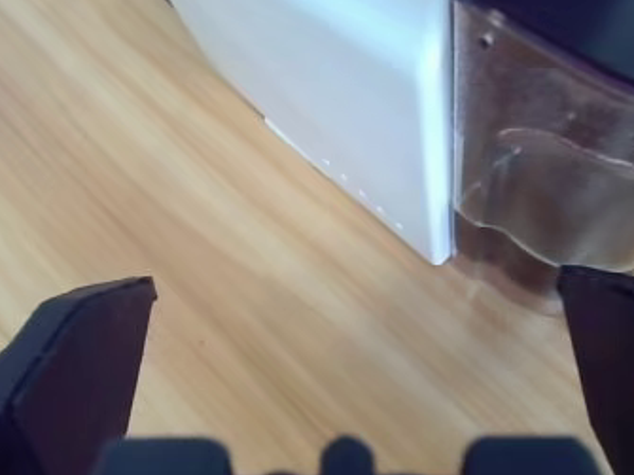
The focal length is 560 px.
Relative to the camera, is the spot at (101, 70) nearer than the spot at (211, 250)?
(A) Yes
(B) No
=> B
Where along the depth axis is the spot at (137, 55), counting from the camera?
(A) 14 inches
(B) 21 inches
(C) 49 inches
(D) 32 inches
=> A
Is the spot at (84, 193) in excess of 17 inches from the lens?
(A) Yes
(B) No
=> B
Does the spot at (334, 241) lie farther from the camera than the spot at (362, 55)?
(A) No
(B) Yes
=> B
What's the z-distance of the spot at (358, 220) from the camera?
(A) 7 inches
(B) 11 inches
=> B
